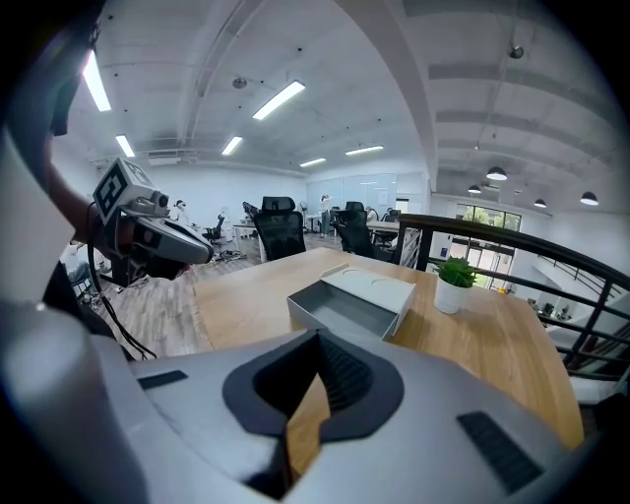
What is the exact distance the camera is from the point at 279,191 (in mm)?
6109

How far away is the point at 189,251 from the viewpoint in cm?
15.2

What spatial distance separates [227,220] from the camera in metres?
4.933

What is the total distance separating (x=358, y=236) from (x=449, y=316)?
3.739 ft

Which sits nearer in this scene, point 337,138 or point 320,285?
point 320,285

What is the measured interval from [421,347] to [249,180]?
21.928 feet

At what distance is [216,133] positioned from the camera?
328.4cm

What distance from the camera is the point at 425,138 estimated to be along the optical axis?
1.560 m

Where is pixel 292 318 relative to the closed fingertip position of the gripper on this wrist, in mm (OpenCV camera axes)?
(-54, 112, 267)

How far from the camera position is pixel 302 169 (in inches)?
253.05

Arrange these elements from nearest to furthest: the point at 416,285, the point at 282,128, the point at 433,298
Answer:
1. the point at 433,298
2. the point at 416,285
3. the point at 282,128

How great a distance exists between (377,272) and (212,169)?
6.448m

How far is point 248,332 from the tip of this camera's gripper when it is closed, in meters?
0.292

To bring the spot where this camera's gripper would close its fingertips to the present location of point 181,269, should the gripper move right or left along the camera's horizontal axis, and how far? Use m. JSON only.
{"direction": "left", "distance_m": 0.196}

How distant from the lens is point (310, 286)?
0.416 metres

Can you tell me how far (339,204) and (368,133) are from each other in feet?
9.111

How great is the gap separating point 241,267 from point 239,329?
9.281ft

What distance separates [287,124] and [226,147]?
1914 mm

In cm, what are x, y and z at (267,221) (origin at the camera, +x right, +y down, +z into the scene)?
(-47.2, -33.1, 137.7)

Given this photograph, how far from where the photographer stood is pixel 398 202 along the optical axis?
4676 millimetres

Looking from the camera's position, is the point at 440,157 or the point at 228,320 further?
the point at 440,157

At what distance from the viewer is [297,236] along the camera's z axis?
1.556m

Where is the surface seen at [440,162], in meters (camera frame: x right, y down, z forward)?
(4.705, -3.532, 4.074)

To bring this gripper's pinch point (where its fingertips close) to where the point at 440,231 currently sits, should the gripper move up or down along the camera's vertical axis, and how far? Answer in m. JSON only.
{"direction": "up", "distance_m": 0.185}

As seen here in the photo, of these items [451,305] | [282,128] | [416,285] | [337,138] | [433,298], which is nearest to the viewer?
[451,305]

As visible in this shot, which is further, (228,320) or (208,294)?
(208,294)

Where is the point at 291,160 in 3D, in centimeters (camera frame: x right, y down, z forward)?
(-107.9, -425.0, 590.6)
